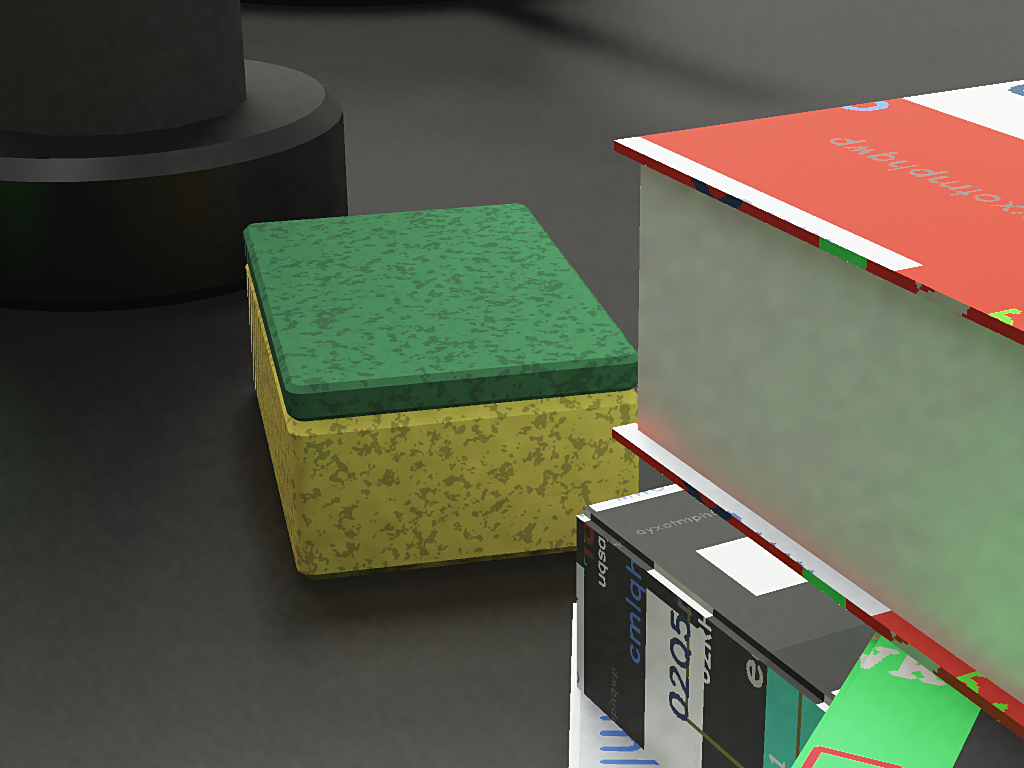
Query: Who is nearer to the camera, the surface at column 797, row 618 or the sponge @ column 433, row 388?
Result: surface at column 797, row 618
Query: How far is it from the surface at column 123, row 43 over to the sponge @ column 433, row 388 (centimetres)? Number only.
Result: 16.4
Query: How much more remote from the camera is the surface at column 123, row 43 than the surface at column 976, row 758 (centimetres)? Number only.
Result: 28.3
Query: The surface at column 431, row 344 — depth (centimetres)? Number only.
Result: 30.2
